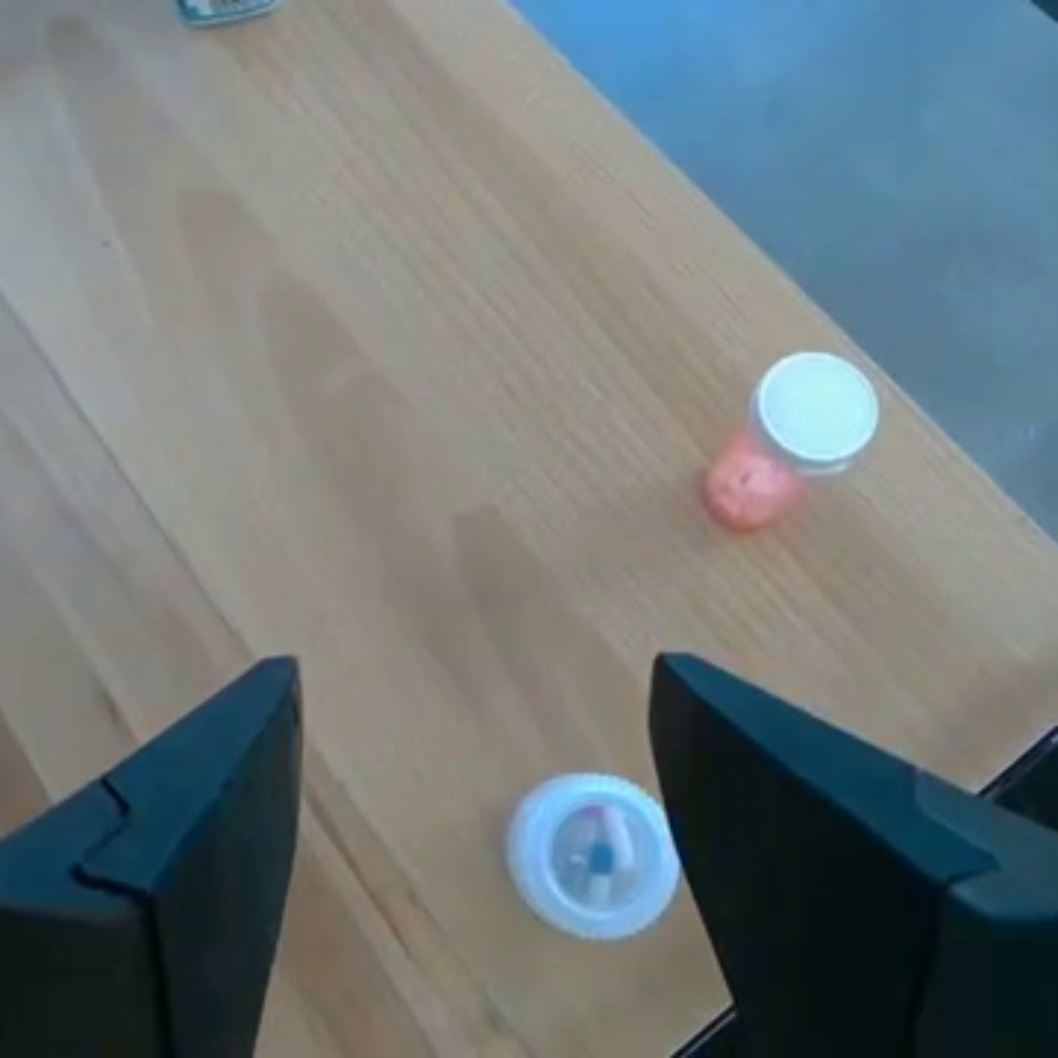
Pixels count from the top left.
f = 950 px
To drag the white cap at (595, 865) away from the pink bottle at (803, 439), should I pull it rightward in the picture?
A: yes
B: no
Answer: B: no
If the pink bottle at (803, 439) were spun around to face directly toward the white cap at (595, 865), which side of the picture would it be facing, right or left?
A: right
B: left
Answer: B: left
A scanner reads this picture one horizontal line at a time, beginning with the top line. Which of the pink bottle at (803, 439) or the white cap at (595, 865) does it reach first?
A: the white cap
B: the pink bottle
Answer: B: the pink bottle
